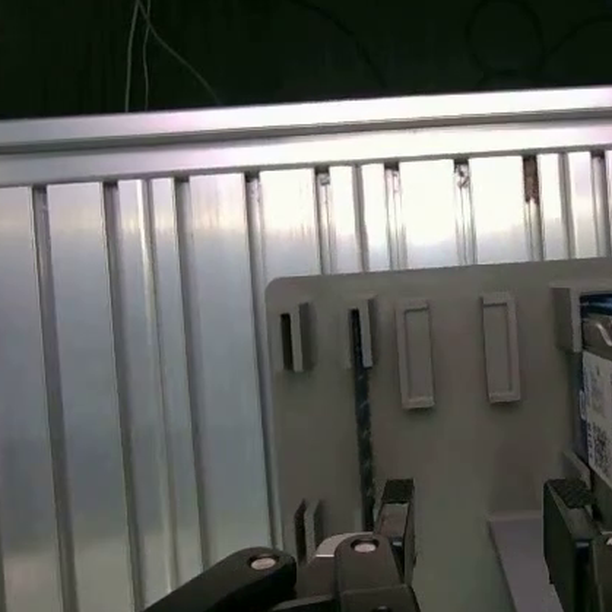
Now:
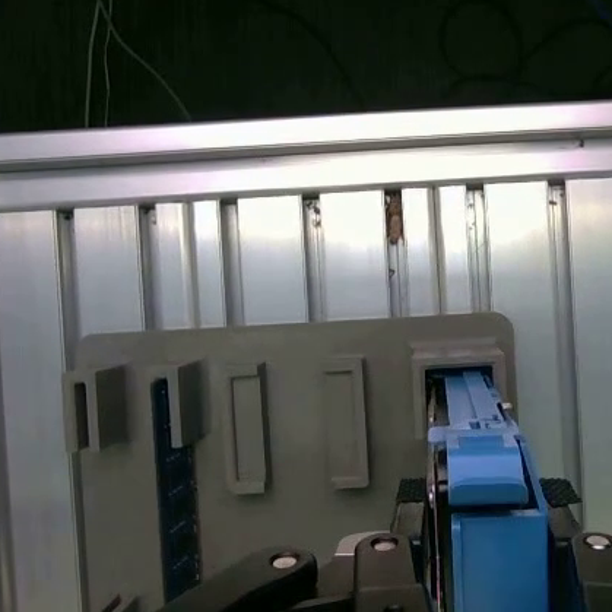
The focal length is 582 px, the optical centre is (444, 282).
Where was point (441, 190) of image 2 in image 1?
[570, 156]
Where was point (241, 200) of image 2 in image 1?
[403, 164]
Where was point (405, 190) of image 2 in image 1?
[539, 156]
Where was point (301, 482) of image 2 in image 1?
[459, 400]
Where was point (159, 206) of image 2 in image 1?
[332, 169]
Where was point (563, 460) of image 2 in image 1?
out of view
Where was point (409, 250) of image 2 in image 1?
[544, 206]
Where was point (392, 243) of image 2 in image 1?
[526, 200]
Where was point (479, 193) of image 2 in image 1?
[598, 159]
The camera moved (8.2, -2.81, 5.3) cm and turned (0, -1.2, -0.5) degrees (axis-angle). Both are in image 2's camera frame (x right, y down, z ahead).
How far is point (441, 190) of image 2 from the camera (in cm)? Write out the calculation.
Match in image 1: (570, 156)
Lens distortion: small
Corrected for the turn = (570, 156) rotated by (0, 1.2, 0.5) degrees = (584, 157)
Shift in x = 584 − 441 = 143 px
Pixels from centre = 584 − 444 = 140 px
Depth = (focal length × move right − pixels from centre × move ahead) / shift = (582 × 8.2 − 140 × 5.3) / 143 = (4772.4 − 742) / 143 = 4030.4 / 143 = 28.2 cm
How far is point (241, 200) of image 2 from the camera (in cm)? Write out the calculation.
Match in image 1: (403, 164)
Lens distortion: small
Corrected for the turn = (403, 164) rotated by (0, 1.2, 0.5) degrees = (416, 164)
Shift in x = 416 − 241 = 175 px
Pixels from centre = 416 − 444 = -28 px
Depth = (focal length × move right − pixels from centre × move ahead) / shift = (582 × 8.2 − (-28) × 5.3) / 175 = (4772.4 − (-148.4)) / 175 = 4920.8 / 175 = 28.1 cm
